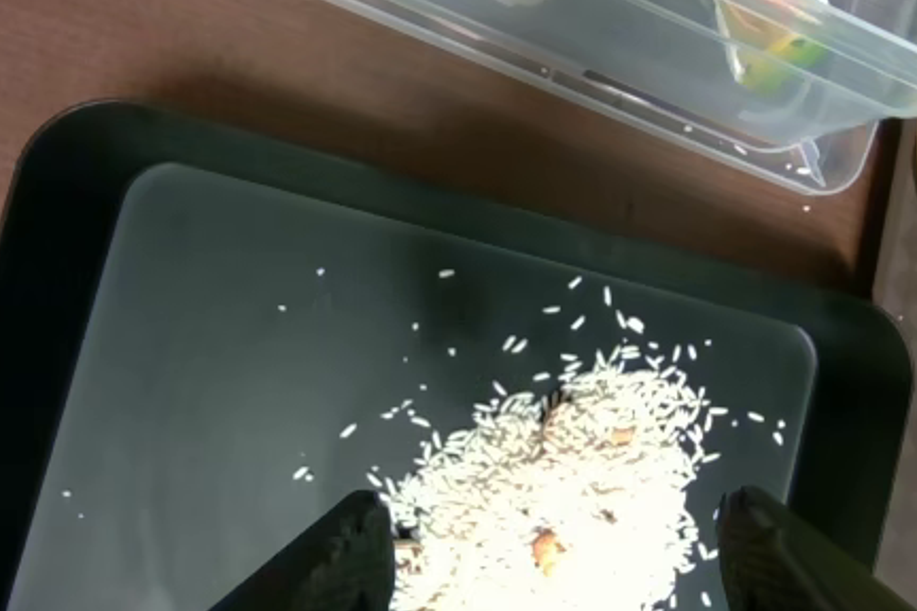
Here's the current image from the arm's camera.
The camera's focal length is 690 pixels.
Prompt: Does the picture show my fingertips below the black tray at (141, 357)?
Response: Yes.

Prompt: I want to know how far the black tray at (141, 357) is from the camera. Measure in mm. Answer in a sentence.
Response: I'd say 216 mm.

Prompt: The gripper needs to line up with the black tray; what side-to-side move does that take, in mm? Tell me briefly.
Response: Estimate: 128 mm to the left.

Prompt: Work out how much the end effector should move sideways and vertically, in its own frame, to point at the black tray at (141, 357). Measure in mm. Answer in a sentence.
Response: It's 128 mm to the left and 44 mm down.

